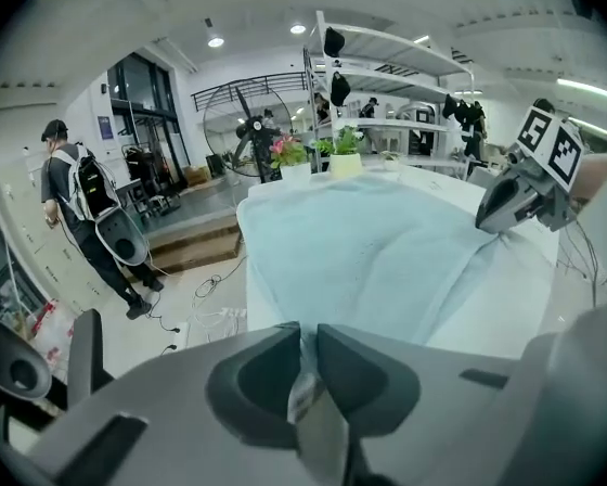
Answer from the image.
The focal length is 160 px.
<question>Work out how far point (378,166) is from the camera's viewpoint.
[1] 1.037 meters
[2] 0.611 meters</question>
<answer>2</answer>
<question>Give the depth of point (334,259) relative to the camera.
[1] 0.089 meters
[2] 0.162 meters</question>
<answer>2</answer>
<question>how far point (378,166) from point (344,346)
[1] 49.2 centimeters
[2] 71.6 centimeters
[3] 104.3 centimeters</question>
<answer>2</answer>
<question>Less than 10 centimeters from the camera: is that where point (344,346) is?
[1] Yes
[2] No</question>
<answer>1</answer>
